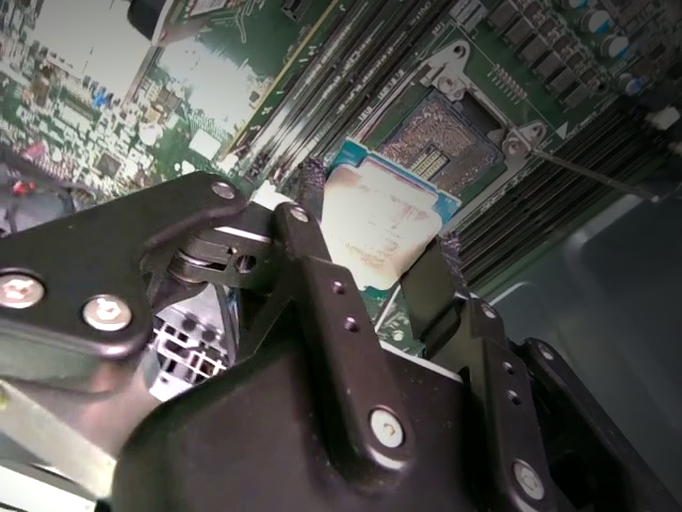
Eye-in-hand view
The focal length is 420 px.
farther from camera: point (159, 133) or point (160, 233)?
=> Point (159, 133).
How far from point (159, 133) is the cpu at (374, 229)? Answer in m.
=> About 0.140 m.
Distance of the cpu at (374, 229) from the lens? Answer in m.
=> About 0.146 m.
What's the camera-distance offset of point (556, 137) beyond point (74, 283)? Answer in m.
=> About 0.146 m.
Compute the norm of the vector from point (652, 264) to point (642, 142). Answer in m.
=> About 0.060 m.
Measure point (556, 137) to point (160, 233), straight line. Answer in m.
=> About 0.198 m.
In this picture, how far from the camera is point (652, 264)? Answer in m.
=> About 0.192 m.
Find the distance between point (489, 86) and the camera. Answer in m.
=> About 0.197 m.
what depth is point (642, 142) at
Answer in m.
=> About 0.203 m.
